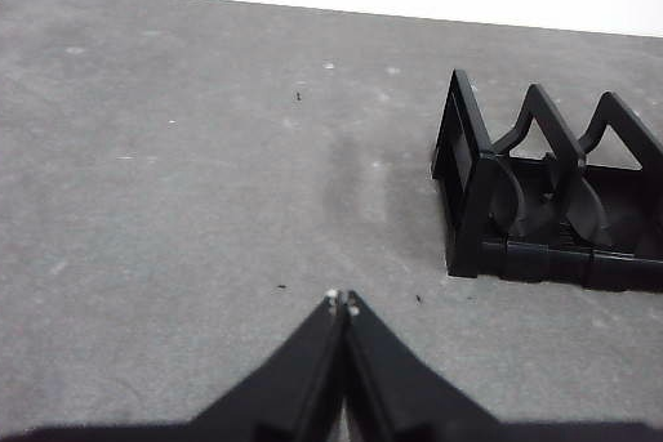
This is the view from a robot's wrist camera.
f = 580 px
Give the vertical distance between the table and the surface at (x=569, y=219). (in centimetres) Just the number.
2.2
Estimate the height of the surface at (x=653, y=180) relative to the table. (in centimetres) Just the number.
6.1
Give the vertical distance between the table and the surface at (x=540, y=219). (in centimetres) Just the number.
2.4
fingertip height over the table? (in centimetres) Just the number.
11.8
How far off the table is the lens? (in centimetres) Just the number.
21.3
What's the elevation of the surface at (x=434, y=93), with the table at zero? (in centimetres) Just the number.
0.0
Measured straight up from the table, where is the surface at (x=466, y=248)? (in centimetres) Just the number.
1.7
